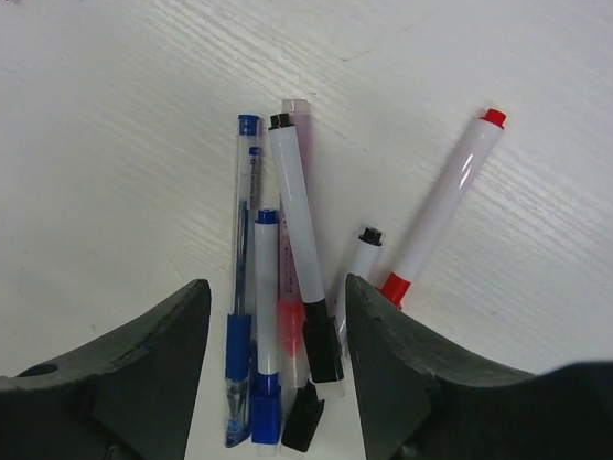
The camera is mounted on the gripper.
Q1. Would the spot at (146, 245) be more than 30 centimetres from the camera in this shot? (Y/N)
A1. N

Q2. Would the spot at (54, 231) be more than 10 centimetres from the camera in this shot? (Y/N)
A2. Y

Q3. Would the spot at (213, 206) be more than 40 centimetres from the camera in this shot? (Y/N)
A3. N

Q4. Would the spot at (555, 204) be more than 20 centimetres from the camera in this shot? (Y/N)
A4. N

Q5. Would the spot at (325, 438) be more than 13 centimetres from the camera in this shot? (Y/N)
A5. Y

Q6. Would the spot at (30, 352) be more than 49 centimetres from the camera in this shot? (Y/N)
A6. N

